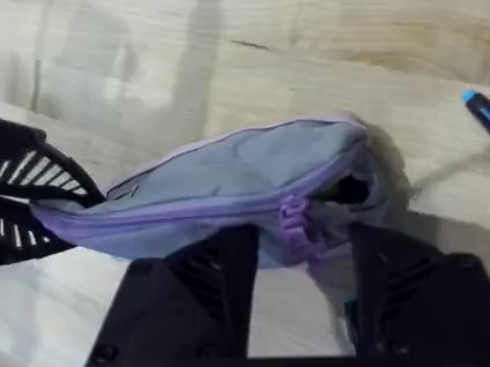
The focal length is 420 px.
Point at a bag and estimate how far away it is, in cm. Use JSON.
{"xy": [284, 177], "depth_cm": 20.3}
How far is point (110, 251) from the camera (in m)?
0.230
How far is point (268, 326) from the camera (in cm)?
28.8
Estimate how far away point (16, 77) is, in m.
0.387
